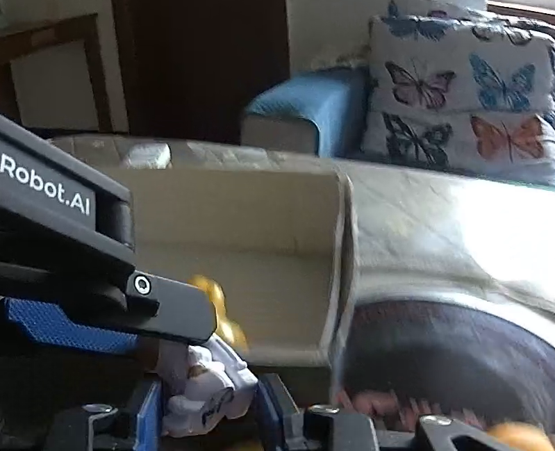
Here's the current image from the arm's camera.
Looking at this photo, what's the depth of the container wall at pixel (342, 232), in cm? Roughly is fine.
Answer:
29
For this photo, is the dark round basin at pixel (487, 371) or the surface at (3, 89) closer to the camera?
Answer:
dark round basin at pixel (487, 371)
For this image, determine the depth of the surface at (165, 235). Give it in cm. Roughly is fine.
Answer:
40
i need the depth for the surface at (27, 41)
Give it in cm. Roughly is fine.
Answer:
190
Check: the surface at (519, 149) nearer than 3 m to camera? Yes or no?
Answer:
yes
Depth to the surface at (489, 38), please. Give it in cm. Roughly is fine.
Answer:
140
